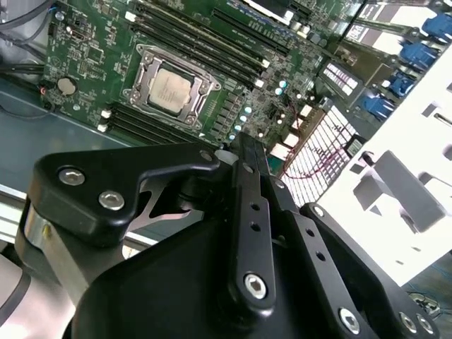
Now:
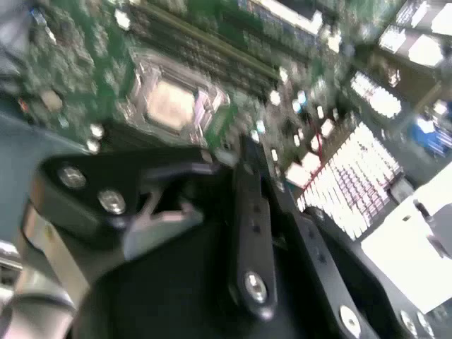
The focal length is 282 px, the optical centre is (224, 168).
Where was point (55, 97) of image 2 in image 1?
[69, 83]
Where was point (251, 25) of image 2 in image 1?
[238, 20]
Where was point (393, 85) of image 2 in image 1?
[353, 66]
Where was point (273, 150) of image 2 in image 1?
[260, 132]
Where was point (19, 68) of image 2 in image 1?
[38, 59]
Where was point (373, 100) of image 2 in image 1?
[339, 82]
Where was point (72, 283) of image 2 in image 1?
on the gripper
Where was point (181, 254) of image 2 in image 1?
on the gripper
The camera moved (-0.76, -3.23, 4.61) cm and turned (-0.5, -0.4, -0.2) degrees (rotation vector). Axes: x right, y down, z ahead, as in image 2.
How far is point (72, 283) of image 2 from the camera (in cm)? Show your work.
Same point in image 1: it moves with the camera, so can't triangulate
Estimated depth ≈ 6.7 cm
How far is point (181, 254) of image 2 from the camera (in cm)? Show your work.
Same point in image 1: it moves with the camera, so can't triangulate
Estimated depth ≈ 7.1 cm
